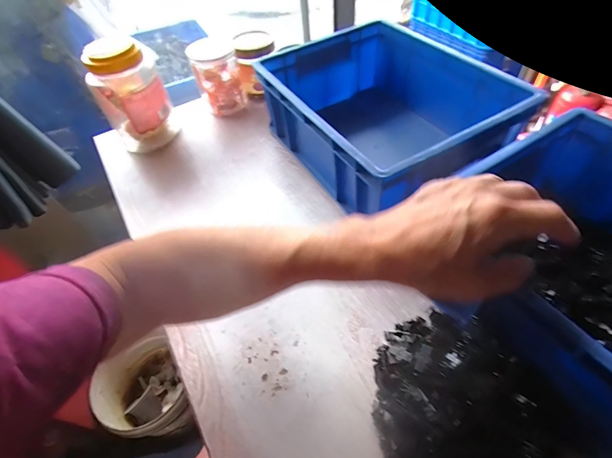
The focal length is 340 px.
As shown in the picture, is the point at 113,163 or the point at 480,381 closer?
the point at 480,381

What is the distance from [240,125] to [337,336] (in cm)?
47.0

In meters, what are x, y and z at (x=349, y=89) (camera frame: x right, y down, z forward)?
(0.086, -0.277, 0.670)

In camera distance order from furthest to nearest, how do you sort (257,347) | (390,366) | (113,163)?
(113,163) > (257,347) > (390,366)

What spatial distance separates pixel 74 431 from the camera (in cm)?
79.6

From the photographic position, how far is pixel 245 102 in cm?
69.7

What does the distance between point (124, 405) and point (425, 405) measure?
39.78 inches

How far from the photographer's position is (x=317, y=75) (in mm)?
608

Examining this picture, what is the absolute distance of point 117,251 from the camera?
0.283 m

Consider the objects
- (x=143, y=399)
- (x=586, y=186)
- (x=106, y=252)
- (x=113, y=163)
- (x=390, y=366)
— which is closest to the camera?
(x=106, y=252)

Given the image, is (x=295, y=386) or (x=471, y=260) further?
(x=295, y=386)

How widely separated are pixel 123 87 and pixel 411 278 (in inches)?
22.38

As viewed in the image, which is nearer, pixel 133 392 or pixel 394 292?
pixel 394 292

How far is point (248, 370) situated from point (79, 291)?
0.194 m

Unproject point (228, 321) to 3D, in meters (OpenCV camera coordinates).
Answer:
(-0.093, 0.111, 0.404)

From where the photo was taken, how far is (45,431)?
0.742 metres

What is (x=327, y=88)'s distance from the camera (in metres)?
0.641

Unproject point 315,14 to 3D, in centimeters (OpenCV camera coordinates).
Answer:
(2.5, -56.6, 89.3)

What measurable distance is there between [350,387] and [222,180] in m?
0.381

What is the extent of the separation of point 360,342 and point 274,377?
101 millimetres

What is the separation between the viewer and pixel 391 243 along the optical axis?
9.30 inches

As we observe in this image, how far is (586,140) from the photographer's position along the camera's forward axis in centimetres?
40.8

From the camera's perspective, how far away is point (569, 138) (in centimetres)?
41.7
